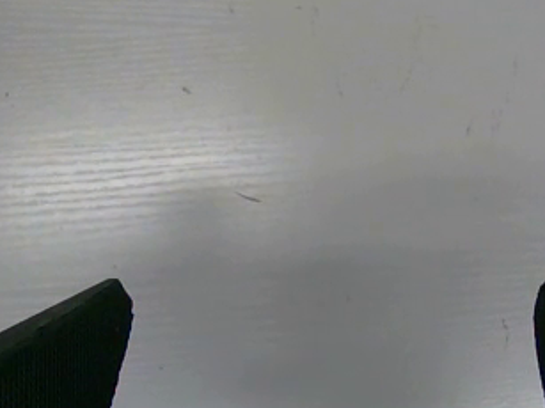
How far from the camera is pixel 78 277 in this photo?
0.325 metres

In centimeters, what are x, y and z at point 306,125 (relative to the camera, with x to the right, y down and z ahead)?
(1.7, -3.8, 33.6)

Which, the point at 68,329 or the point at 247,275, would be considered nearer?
the point at 68,329

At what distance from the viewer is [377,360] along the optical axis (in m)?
0.339

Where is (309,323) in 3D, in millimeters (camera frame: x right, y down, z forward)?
(18, 58, 336)

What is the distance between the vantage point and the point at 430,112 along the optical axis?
34.3 centimetres

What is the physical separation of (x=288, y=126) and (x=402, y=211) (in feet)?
0.228

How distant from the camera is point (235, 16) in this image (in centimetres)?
33.2

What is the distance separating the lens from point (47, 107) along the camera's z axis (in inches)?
12.75

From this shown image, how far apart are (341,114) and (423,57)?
51mm

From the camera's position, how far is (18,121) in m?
0.322

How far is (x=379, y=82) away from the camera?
0.340 metres

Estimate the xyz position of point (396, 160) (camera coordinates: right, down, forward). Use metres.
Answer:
(0.062, -0.021, 0.341)

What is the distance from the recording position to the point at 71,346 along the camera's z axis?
0.124 metres

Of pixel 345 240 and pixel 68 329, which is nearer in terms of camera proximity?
pixel 68 329

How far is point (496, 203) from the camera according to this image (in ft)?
1.136

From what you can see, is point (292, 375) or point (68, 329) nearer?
point (68, 329)

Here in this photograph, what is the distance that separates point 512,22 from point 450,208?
0.102m

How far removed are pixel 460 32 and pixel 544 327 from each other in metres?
0.242

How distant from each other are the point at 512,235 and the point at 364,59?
0.382ft

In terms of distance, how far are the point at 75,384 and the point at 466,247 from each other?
0.256 meters
